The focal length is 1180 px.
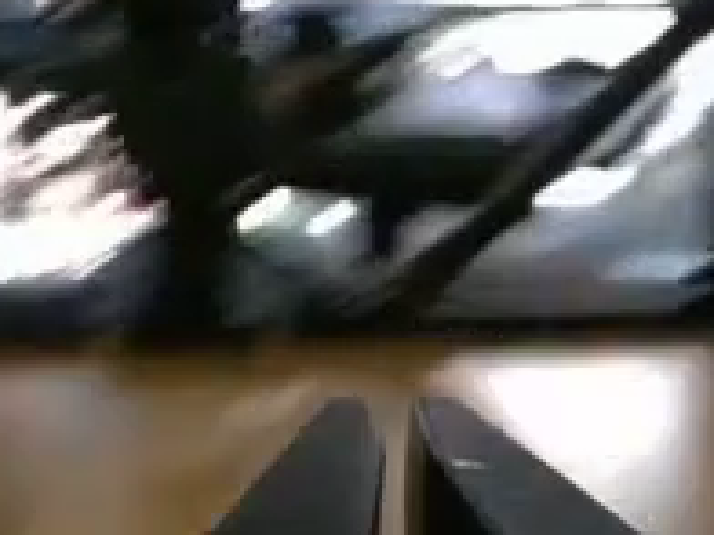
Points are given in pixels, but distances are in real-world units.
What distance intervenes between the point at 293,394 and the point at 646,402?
0.686 feet

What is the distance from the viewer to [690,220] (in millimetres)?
824

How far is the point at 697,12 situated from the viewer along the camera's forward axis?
798 millimetres

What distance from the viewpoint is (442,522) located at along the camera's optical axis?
0.085 m

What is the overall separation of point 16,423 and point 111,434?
5.9 cm

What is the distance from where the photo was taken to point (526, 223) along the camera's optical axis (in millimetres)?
893

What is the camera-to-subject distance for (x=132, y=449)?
64.0 cm

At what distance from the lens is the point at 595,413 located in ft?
2.280

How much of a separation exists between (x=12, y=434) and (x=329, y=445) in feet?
1.971

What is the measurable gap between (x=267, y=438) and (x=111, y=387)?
12.9 centimetres

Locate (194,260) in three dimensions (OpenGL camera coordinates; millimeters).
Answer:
(-109, 5, -778)

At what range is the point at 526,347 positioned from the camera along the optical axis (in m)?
0.801

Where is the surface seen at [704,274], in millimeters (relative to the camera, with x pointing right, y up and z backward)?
(234, -5, -818)

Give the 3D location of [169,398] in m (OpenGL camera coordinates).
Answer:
(-0.115, -0.079, -0.711)

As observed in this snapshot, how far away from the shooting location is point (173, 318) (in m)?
0.784

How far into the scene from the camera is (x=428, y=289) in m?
0.815
